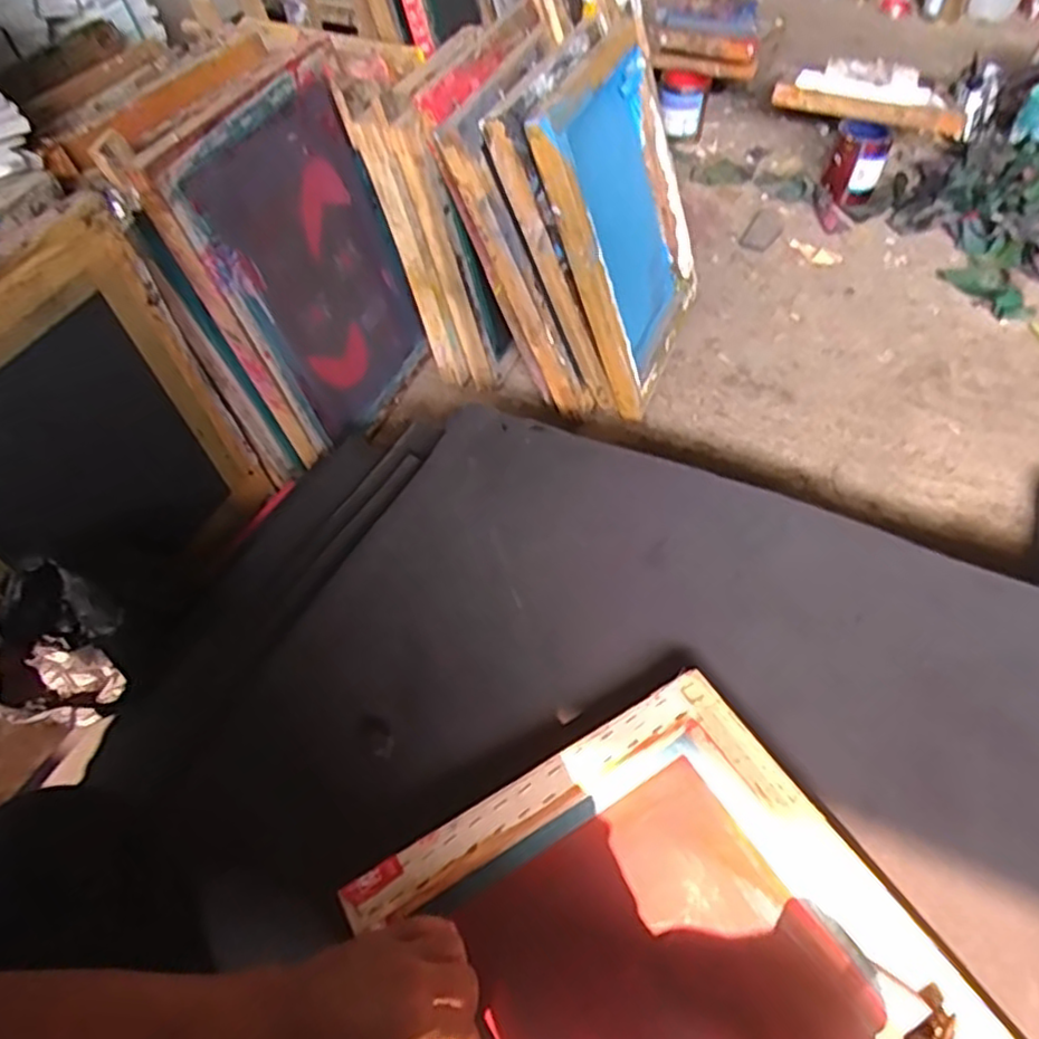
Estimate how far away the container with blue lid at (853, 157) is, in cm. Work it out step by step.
Opposite edges: (870, 122), (842, 206)
Physical span ≈ 17.7 cm
Apparent span = √((870 − 842)² + (206 − 122)²) = 89 px
Focal length ≈ 730 px
Depth = focal length × physical span / apparent span = 730 × 17.7 / 89 = 145.2 cm
